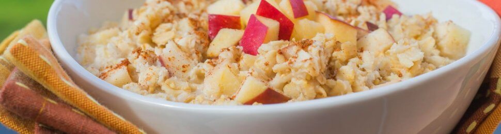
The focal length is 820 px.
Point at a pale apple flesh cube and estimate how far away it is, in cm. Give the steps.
Location: (338, 28)
Edges: (316, 15), (356, 39)
Apparent size = sqrt((356 - 316)^2 + (39 - 15)^2) = 47 px
Physical size ≈ 1.8 cm
Depth = focal length * physical size / apparent size = 820 * 1.8 / 47 = 31.4 cm
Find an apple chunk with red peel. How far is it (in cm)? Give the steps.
Location: (258, 93)
Edges: (239, 89), (290, 99)
Apparent size = sqrt((290 - 239)^2 + (99 - 89)^2) = 52 px
Physical size ≈ 1.6 cm
Depth = focal length * physical size / apparent size = 820 * 1.6 / 52 = 25.2 cm
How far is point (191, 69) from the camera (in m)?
0.295
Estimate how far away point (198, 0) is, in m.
0.364
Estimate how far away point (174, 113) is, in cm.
25.0
